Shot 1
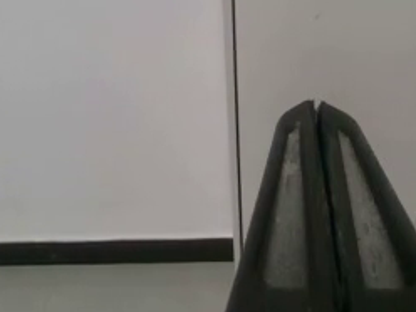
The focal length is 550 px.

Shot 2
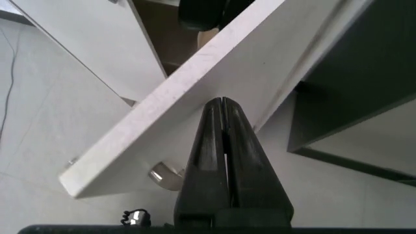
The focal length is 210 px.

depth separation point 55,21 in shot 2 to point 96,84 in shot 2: 643 millimeters
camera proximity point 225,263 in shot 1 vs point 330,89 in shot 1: point 330,89 in shot 1
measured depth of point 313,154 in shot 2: 912 millimeters
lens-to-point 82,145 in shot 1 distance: 957 millimeters
